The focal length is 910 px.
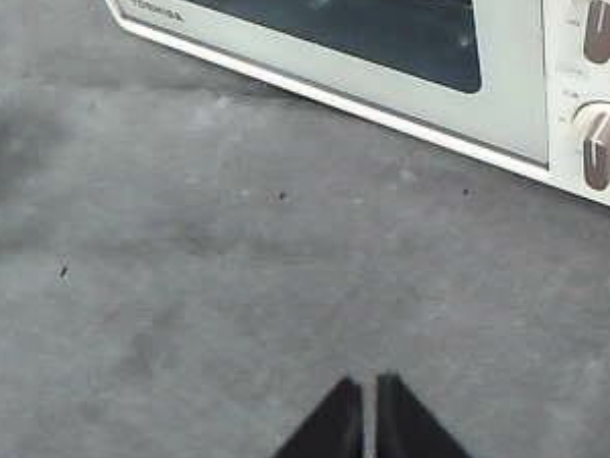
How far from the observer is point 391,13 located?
420 millimetres

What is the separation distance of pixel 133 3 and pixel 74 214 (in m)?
0.139

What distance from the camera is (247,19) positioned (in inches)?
19.86

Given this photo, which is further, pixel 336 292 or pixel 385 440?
pixel 336 292

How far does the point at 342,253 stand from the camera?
46.9cm

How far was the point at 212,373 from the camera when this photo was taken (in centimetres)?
44.6

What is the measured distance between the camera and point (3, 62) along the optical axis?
0.626m

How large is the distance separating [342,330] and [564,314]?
0.105 meters

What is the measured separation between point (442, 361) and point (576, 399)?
0.203 feet

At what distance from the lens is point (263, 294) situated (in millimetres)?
466

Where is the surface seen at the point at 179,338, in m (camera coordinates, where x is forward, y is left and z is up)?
(0.461, 0.061, -0.054)

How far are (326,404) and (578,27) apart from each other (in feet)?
0.870

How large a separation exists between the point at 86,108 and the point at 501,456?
1.106 ft

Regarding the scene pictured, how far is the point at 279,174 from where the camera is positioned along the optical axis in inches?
20.13

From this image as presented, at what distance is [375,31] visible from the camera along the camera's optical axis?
440 mm

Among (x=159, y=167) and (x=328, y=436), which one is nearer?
(x=328, y=436)

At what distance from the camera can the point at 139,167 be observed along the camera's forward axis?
1.766 feet

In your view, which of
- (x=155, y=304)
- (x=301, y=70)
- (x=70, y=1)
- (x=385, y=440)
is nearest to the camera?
(x=385, y=440)

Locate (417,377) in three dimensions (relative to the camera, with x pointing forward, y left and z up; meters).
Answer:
(0.419, -0.052, -0.068)

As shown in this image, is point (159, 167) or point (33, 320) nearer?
point (33, 320)

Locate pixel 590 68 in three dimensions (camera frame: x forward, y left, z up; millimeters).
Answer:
(351, -112, 63)

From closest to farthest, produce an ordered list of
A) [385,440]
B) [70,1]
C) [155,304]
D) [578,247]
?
[385,440] < [578,247] < [155,304] < [70,1]

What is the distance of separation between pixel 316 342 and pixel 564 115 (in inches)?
6.24
